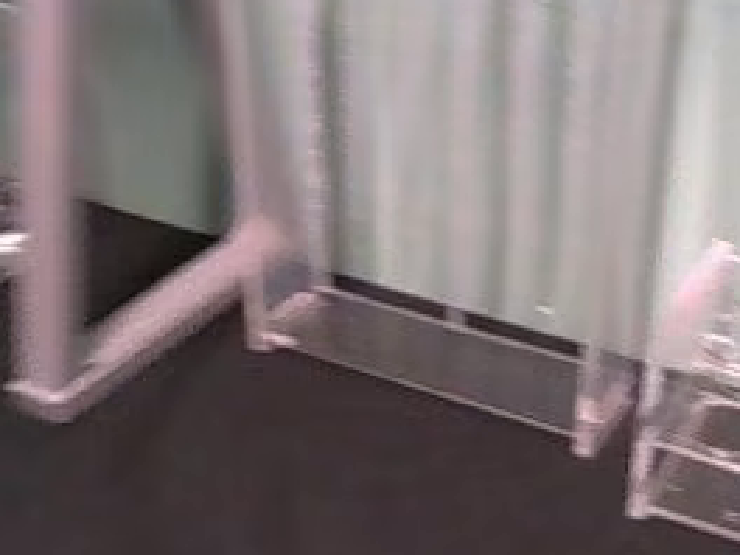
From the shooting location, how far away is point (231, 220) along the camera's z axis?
1.832ft

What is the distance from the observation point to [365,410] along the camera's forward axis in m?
0.428

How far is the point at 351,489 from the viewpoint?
0.388m

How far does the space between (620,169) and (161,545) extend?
0.213 metres

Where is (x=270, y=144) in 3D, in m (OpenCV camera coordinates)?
(-0.039, -0.052, 0.440)

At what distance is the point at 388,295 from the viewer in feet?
1.666

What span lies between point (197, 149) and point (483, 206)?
162 mm

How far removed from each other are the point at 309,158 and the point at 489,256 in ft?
0.292

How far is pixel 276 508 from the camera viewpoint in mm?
380

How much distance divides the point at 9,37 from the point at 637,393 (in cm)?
31.3

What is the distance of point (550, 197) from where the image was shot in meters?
0.445

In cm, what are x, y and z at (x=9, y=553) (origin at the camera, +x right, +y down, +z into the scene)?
(-11.7, 9.0, 36.6)

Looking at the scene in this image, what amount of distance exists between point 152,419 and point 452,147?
0.163 m

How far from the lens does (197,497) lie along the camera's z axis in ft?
1.267

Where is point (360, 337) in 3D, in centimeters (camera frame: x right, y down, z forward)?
(-0.3, 2.6, 46.7)

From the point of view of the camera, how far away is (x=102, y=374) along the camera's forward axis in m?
0.439

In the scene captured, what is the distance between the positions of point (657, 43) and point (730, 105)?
39mm

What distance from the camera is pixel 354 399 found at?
1.431 feet
